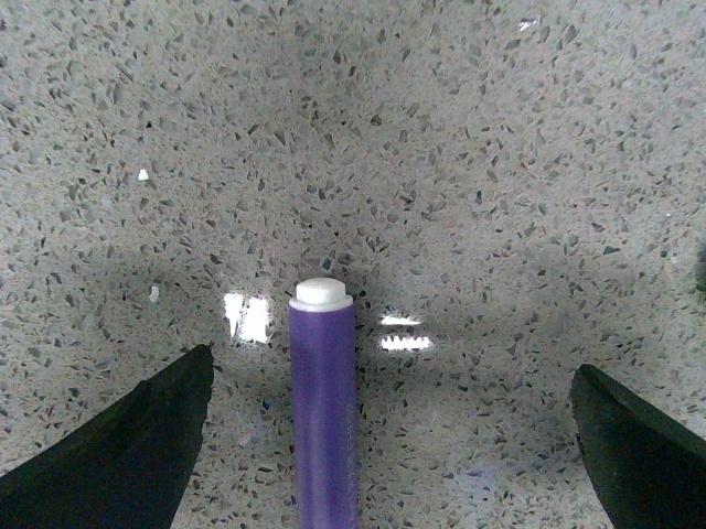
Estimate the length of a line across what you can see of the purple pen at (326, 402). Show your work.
Actual span: about 1.5 cm
Edges: (293, 404), (355, 402)
Span in the image = sqrt((355 - 293)^2 + (404 - 402)^2) = 62 px
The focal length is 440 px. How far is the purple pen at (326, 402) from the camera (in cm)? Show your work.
Distance from the camera = focal length * actual span / span in the image = 440 * 1.5 / 62 = 10.6 cm
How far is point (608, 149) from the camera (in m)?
0.115
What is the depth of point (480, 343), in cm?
11.9
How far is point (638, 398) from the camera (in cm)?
8.0
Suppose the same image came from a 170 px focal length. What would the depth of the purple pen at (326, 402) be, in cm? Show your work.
Distance from the camera = focal length * actual span / span in the image = 170 * 1.5 / 62 = 4.1 cm
